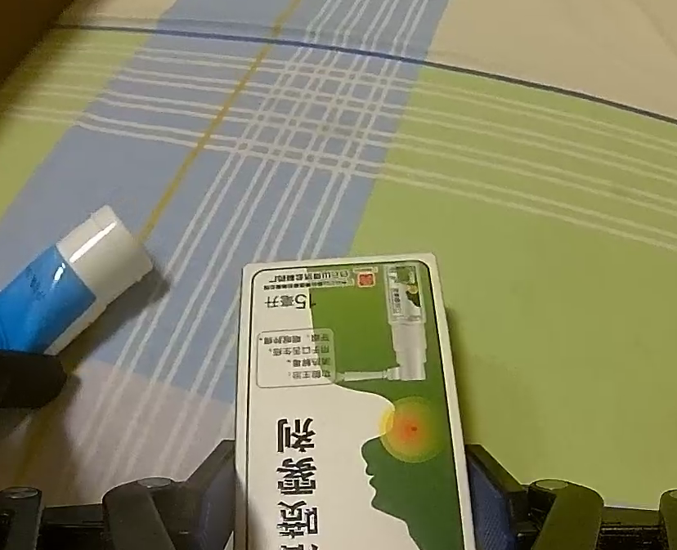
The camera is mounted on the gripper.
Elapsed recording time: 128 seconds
Estimate the true distance between the spot at pixel [554, 166] and the green-and-white box at [353, 440]. Use inches. Roughly is fine. Just the number.
Answer: 6
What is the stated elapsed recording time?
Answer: The stated elapsed recording time is 128 seconds.
Figure out whether the green-and-white box at [353, 440] or the spot at pixel [383, 68] is nearer the camera.
Answer: green-and-white box at [353, 440]
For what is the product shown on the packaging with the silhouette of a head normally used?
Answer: Spraying medicine into the mouth or throat
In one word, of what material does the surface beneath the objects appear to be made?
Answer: Fabric
The spot at pixel [554, 166] closer than 4 inches to the lens?
Answer: No.
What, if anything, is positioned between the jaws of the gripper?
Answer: A green-and-white box with Chinese text is between the jaws of the gripper.
Guess how far the spot at pixel [233, 125] is from the lens. Use inches. Roughly is fine. Just the number.
Answer: 10
